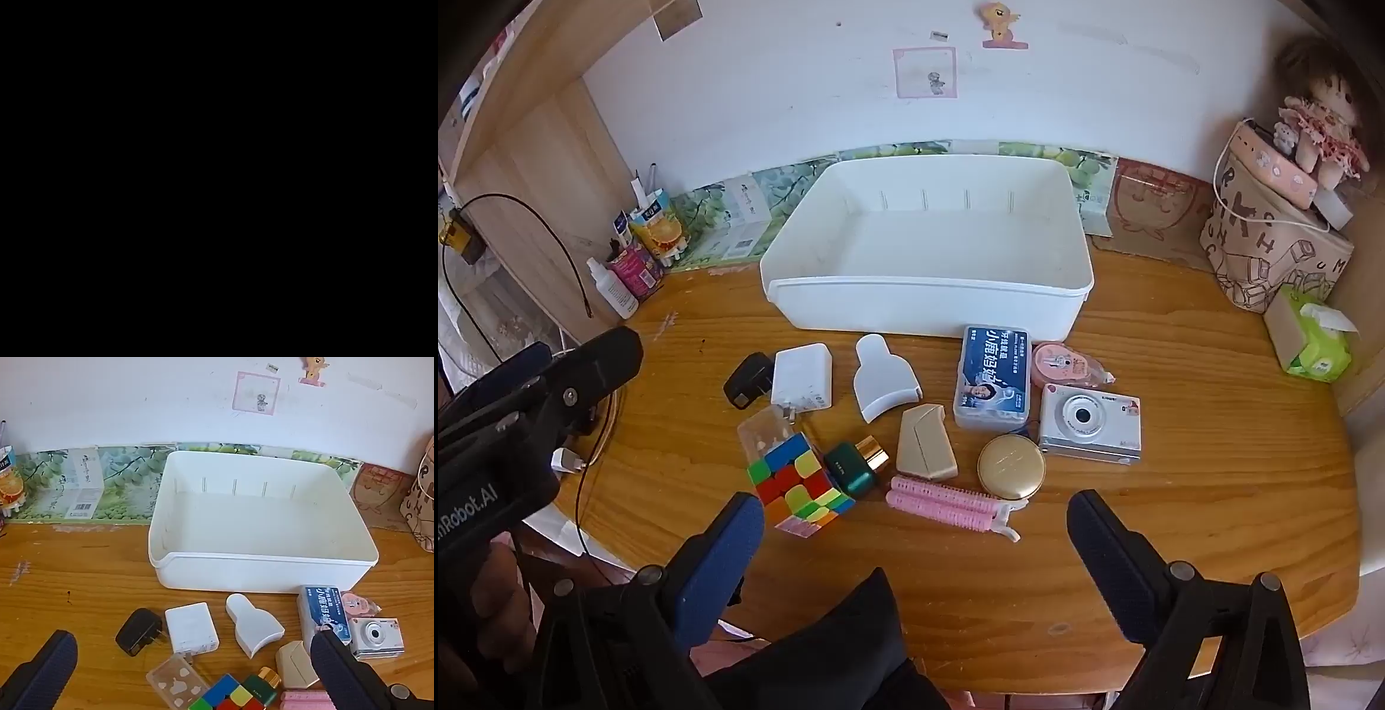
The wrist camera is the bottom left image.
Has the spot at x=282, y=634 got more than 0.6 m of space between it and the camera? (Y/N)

N

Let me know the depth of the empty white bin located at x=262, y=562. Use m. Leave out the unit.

0.328

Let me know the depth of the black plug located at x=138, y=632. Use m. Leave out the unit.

0.305

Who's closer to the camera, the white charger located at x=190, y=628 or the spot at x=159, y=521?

white charger located at x=190, y=628

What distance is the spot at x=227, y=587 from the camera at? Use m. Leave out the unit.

0.373

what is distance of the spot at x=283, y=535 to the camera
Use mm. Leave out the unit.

478

